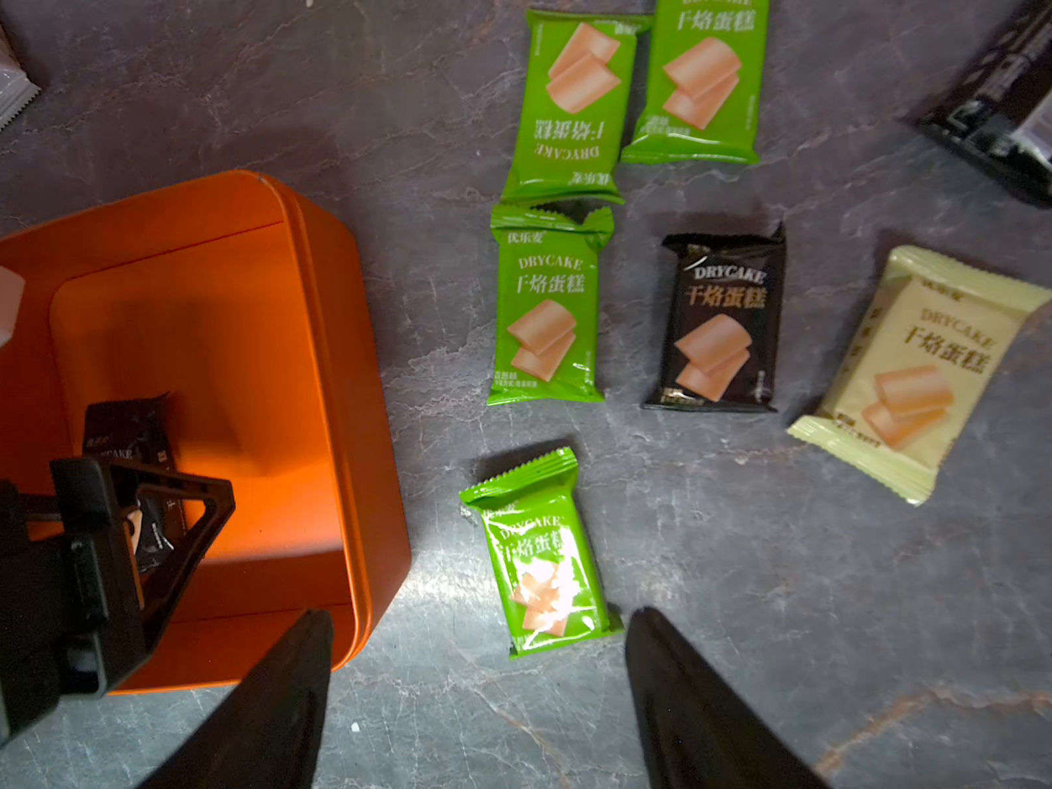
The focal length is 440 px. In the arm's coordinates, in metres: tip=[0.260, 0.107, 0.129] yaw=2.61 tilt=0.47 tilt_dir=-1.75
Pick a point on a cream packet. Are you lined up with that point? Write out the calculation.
Cream packet: at (923, 369)
Going straight down, the gripper lands at: (516, 500)
Error right in the image ≈ 0.158 m
Error up in the image ≈ 0.055 m
Image right, in the arm's axes = (cos(yaw), sin(yaw)) = (cos(2.61), sin(2.61)) = (-0.862, 0.507)
Image up, in the arm's axes = (-sin(yaw), cos(yaw)) = (-0.507, -0.862)
Move = error right × image right + error up × image up = 0.158 × (-0.862, 0.507) + 0.055 × (-0.507, -0.862) = (-0.164, 0.033) m
Goal = tip + move = (0.260, 0.107) + (-0.164, 0.033) = (0.096, 0.140) m
Length of the move = √((-0.164)² + 0.033²) = 0.167 m
Lined up (within 0.02 m)? 0.167 ≥ 0.02, so no
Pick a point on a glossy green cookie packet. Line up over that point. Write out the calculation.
Glossy green cookie packet: at (538, 553)
Going straight down, the gripper lands at: (516, 500)
Error right in the image ≈ 0.010 m
Error up in the image ≈ -0.023 m
Image right, in the arm's axes = (cos(yaw), sin(yaw)) = (cos(2.61), sin(2.61)) = (-0.862, 0.507)
Image up, in the arm's axes = (-sin(yaw), cos(yaw)) = (-0.507, -0.862)
Move = error right × image right + error up × image up = 0.010 × (-0.862, 0.507) + (-0.023) × (-0.507, -0.862) = (0.003, 0.025) m
Goal = tip + move = (0.260, 0.107) + (0.003, 0.025) = (0.263, 0.132) m
Length of the move = √(0.003² + 0.025²) = 0.025 m
Lined up before the move (within 0.02 m)? 0.025 ≥ 0.02, so no
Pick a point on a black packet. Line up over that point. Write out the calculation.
Black packet: at (719, 320)
Going straight down, the gripper lands at: (516, 500)
Error right in the image ≈ 0.082 m
Error up in the image ≈ 0.073 m
Image right, in the arm's axes = (cos(yaw), sin(yaw)) = (cos(2.61), sin(2.61)) = (-0.862, 0.507)
Image up, in the arm's axes = (-sin(yaw), cos(yaw)) = (-0.507, -0.862)
Move = error right × image right + error up × image up = 0.082 × (-0.862, 0.507) + 0.073 × (-0.507, -0.862) = (-0.108, -0.021) m
Goal = tip + move = (0.260, 0.107) + (-0.108, -0.021) = (0.152, 0.086) m
Length of the move = √((-0.108)² + (-0.021)²) = 0.110 m
Lined up before the move (within 0.02 m)? 0.110 ≥ 0.02, so no
